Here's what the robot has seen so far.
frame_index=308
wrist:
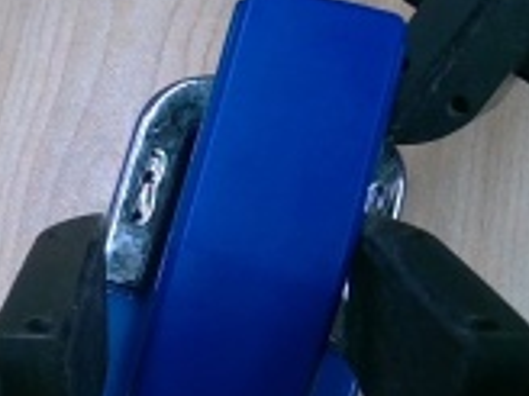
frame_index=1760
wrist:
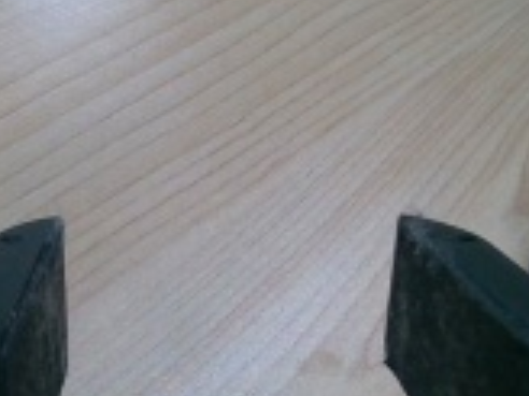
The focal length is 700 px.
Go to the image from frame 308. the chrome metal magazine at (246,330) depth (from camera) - 79 mm.
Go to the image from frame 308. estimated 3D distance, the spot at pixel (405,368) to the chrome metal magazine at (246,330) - 18 mm.
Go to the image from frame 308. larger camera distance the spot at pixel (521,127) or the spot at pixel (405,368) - The spot at pixel (521,127).
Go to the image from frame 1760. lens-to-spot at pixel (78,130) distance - 198 mm.
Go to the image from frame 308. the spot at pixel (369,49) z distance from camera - 84 mm.
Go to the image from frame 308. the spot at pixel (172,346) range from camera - 78 mm.
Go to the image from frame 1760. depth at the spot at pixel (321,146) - 211 mm.
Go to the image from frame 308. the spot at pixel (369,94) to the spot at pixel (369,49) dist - 5 mm.
